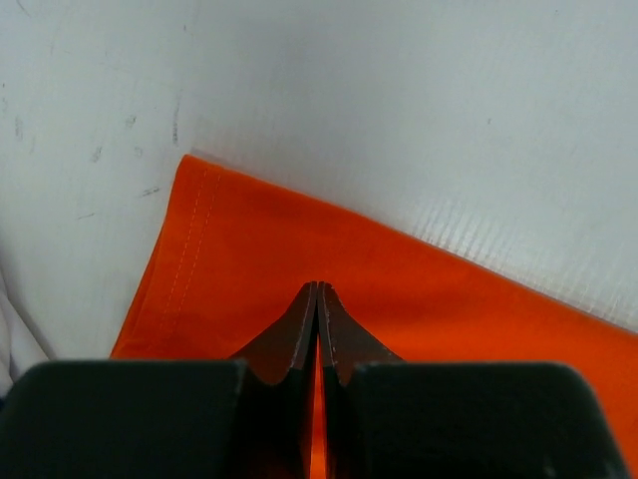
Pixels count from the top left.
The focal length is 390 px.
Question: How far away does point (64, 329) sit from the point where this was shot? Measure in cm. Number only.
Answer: 19.2

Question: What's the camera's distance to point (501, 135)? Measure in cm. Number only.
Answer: 16.4

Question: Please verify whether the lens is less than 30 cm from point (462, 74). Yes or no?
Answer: Yes.

